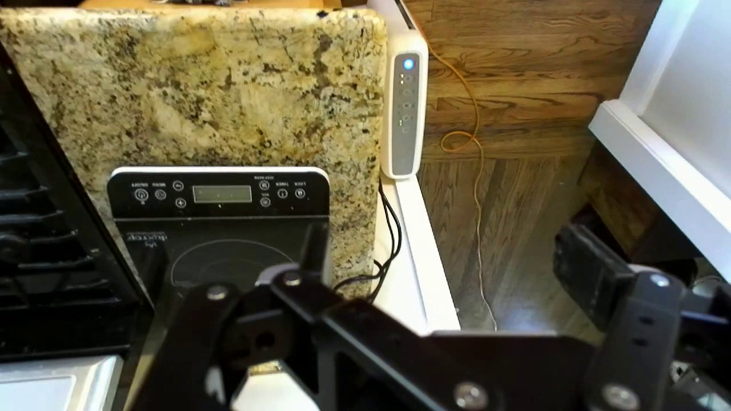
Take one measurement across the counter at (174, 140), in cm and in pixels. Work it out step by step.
True span ≈ 42.2 cm
Edge pixels: (55, 136), (379, 147)
Span in pixels = sqrt((379 - 55)^2 + (147 - 136)^2) = 324 px
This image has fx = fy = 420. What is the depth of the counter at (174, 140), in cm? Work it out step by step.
Depth = focal length * true span / span in pixels = 420 * 42.2 / 324 = 54.7 cm
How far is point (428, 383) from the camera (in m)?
0.071
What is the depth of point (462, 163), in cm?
184.7
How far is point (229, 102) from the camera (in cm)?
53.3
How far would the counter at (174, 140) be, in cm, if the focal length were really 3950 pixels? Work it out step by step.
Depth = focal length * true span / span in pixels = 3950 * 42.2 / 324 = 514.5 cm
